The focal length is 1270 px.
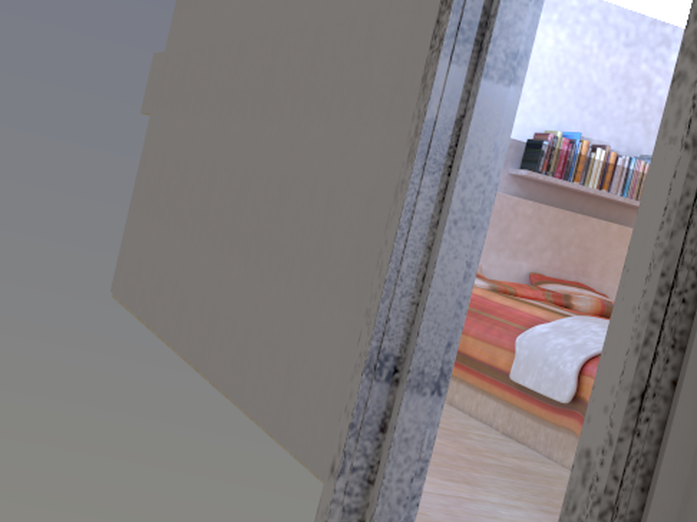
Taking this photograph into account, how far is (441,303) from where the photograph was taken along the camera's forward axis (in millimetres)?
2671

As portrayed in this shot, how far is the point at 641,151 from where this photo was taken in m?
7.49

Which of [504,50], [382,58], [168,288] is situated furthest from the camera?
[168,288]

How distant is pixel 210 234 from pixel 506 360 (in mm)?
1225

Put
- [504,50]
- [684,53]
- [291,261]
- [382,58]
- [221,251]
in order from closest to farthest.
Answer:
[684,53] < [504,50] < [382,58] < [291,261] < [221,251]

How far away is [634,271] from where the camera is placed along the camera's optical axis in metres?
1.79

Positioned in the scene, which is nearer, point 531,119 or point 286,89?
point 286,89

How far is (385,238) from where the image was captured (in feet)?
8.91

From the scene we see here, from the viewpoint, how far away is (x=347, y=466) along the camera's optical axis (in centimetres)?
268

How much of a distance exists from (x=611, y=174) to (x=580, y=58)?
0.69 meters

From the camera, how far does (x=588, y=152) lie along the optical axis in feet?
23.5

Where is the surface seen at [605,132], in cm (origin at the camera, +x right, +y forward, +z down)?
(150, 740, -75)

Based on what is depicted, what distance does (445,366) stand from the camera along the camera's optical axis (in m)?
2.71

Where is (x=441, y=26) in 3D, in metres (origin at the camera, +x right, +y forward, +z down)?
(0.19, 2.68, -0.49)

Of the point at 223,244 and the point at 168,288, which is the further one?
the point at 168,288

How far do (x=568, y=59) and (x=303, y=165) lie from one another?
12.1 ft

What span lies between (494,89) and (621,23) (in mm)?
4968

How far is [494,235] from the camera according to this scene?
23.4ft

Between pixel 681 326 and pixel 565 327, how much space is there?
2.80m

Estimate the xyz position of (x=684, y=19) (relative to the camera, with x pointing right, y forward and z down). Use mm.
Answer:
(1980, 7484, -1420)

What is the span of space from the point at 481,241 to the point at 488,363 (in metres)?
2.28

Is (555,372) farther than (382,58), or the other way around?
(555,372)

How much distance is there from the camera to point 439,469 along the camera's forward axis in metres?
3.72
